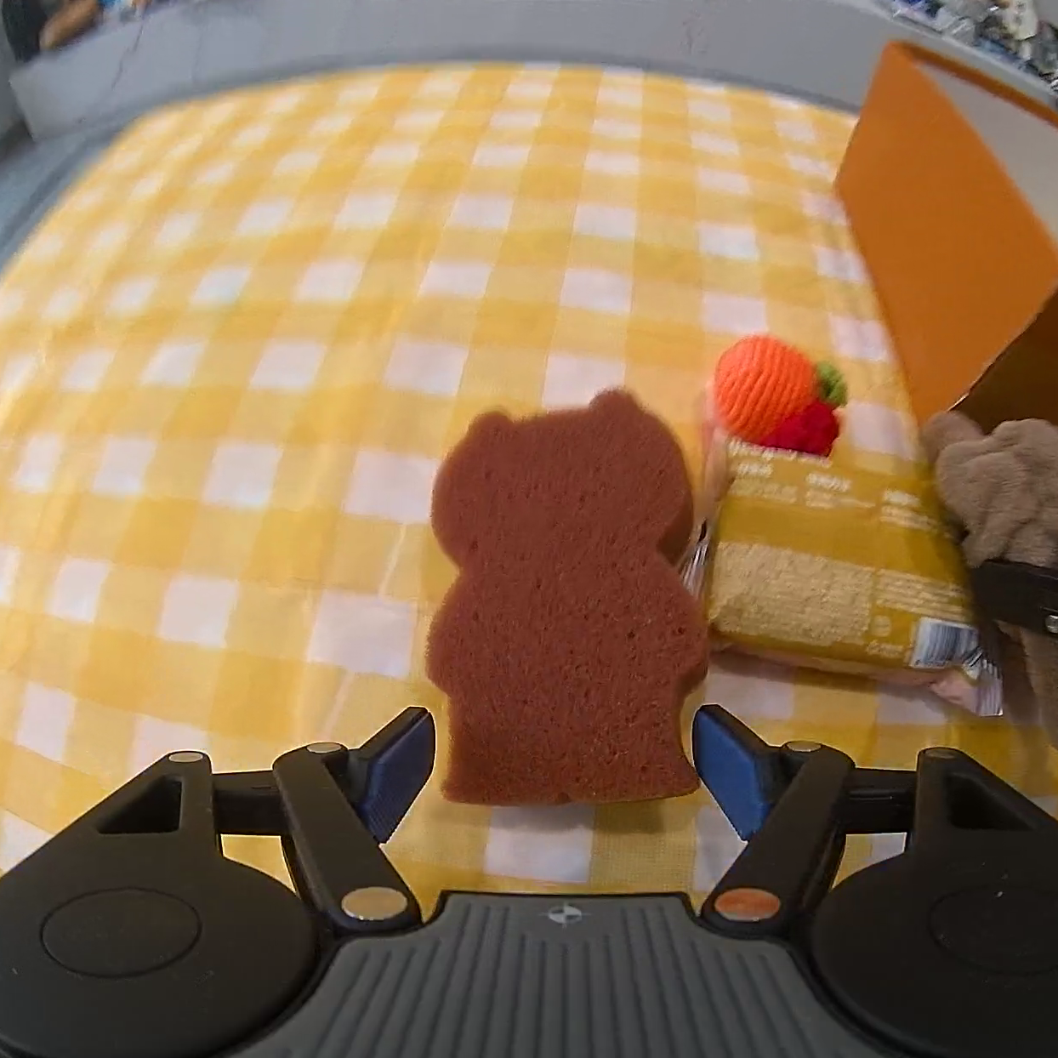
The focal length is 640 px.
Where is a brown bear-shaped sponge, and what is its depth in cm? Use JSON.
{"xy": [560, 595], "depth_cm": 16.4}
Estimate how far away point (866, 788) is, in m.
0.087
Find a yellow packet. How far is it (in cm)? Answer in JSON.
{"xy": [825, 560], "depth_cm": 18.2}
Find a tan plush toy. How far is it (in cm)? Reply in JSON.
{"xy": [1027, 493], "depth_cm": 15.3}
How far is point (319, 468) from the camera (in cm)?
22.4
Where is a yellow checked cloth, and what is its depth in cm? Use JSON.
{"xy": [219, 358], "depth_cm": 24.5}
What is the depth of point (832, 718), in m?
0.196
